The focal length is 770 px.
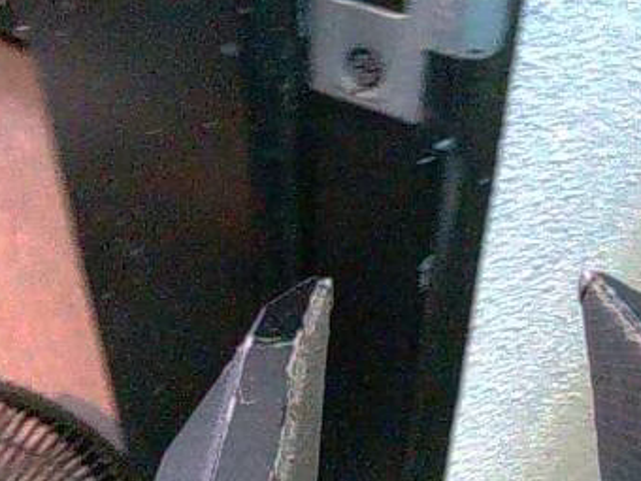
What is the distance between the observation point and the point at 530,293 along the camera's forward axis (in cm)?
23.5

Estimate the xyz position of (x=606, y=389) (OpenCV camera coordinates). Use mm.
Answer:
(35, 18, 95)

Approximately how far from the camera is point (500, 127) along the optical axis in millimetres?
161

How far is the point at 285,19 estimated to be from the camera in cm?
14.2

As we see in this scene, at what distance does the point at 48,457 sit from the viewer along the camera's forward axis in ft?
1.582

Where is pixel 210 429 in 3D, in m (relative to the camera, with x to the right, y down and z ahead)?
(-0.011, 0.019, 0.080)

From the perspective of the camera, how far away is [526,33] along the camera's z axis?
0.516ft

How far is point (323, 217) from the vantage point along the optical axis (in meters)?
0.167

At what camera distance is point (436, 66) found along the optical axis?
0.140 metres

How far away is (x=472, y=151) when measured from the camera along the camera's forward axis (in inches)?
6.06

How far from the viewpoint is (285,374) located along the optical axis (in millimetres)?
85
